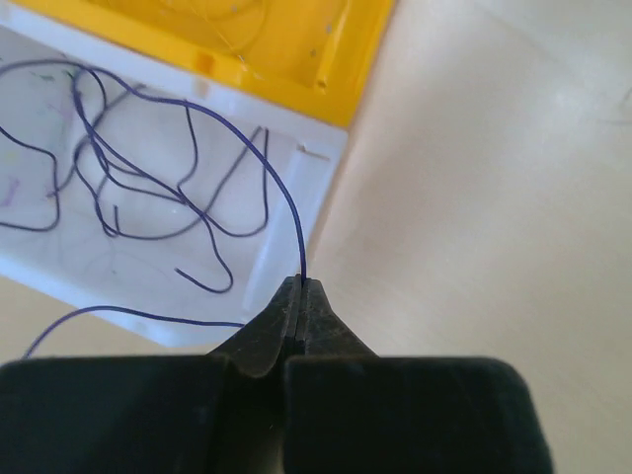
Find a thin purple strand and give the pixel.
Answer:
(283,188)

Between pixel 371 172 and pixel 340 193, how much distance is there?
22 mm

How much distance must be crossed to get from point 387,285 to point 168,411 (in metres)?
0.22

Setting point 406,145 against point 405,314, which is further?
point 405,314

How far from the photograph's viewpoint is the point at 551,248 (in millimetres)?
220

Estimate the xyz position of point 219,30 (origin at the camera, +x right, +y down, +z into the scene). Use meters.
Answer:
(-0.055, -0.119, 0.214)

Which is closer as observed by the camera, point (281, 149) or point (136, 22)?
point (136, 22)

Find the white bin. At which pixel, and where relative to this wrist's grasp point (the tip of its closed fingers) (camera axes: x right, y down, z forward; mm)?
[326,158], offset (9, -57, 37)

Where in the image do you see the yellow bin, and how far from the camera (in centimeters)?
(296, 39), 21.1 centimeters

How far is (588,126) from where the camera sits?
0.20 meters

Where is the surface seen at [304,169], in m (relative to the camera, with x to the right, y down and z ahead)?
(-0.007, -0.035, 0.186)

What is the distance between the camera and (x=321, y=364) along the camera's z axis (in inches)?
1.33

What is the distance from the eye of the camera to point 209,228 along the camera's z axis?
0.24m

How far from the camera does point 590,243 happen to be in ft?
0.71

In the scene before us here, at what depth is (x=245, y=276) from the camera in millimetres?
250

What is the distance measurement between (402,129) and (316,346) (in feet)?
0.55

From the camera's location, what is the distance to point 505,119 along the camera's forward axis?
8.18 inches

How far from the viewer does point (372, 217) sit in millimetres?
231

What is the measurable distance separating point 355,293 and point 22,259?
0.18 meters

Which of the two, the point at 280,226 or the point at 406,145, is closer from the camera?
the point at 280,226
